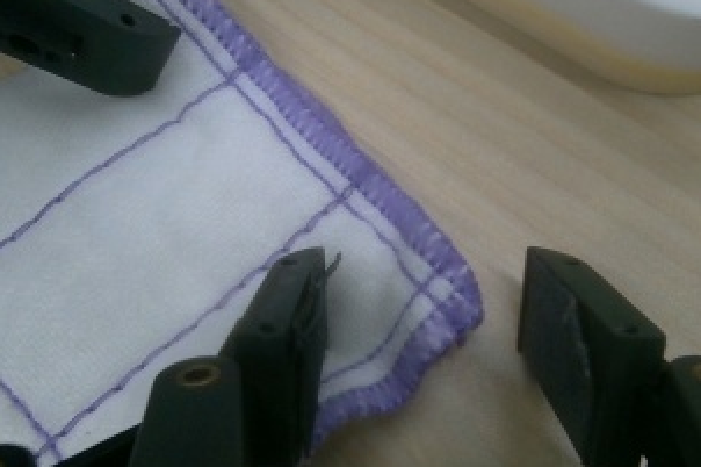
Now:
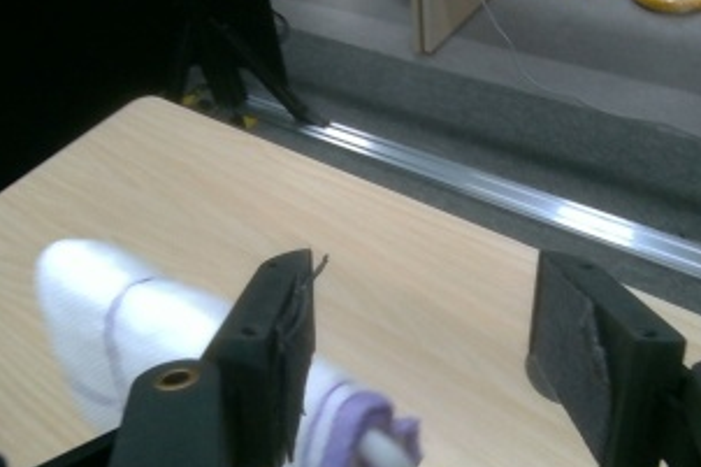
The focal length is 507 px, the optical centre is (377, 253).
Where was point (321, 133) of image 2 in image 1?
out of view
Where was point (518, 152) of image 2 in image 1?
out of view
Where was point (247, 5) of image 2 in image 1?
out of view
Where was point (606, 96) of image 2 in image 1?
out of view
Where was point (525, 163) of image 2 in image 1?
out of view
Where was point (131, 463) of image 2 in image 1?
on the gripper
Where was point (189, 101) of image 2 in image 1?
out of view
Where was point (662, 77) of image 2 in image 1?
out of view
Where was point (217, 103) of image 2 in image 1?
out of view
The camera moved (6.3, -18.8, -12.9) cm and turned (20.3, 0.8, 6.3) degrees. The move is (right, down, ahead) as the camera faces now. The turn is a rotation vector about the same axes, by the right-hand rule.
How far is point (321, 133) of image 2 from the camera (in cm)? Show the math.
Same point in image 1: out of view, so can't triangulate
Estimated depth ≈ 148.5 cm
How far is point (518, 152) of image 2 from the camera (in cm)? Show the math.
Same point in image 1: out of view, so can't triangulate
Estimated depth ≈ 136.8 cm
